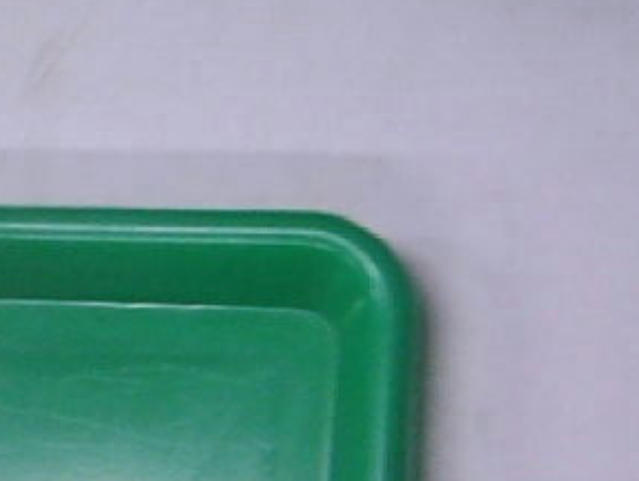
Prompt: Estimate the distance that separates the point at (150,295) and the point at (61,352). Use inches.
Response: 1.2 in.

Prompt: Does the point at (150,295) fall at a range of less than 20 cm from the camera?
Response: No.

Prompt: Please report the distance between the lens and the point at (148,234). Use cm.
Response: 29.0 cm.

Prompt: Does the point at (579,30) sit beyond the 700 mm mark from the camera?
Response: No.

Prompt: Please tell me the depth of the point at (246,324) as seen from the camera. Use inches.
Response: 12.2 in.

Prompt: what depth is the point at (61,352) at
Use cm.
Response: 31.1 cm.

